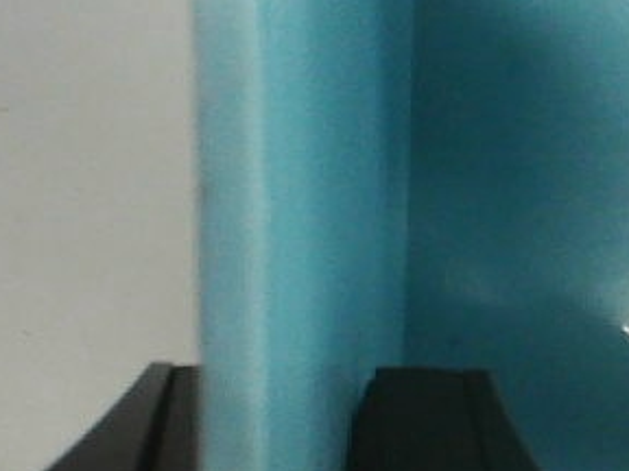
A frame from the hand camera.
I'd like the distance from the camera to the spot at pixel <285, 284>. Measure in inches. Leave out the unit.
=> 3.2
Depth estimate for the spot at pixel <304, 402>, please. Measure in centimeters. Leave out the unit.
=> 8.4
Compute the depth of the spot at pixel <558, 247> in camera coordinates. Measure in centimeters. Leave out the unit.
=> 15.1
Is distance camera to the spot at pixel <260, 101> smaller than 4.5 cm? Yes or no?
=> no
